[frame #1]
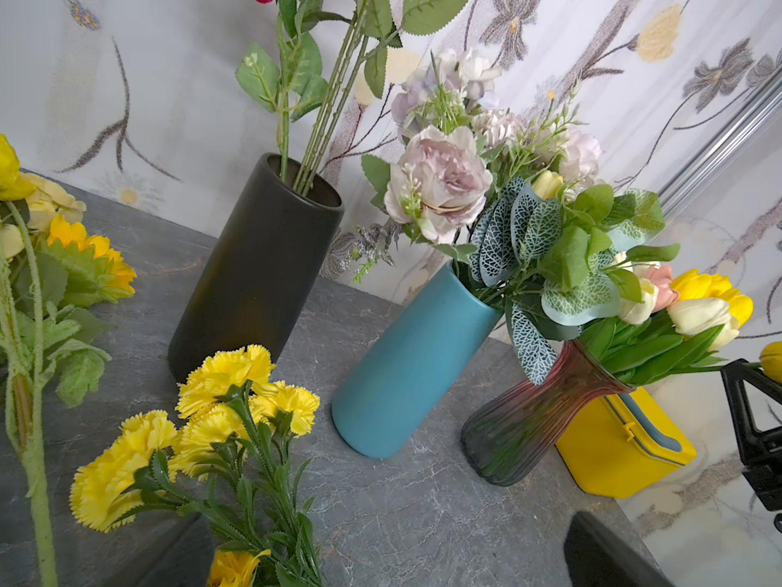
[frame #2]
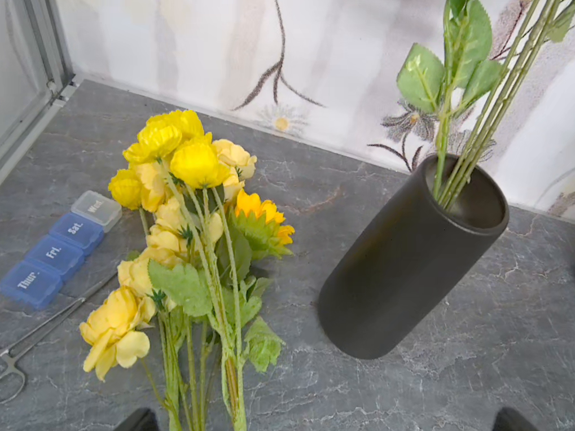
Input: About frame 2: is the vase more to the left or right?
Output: Right.
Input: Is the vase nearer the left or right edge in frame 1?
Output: Left.
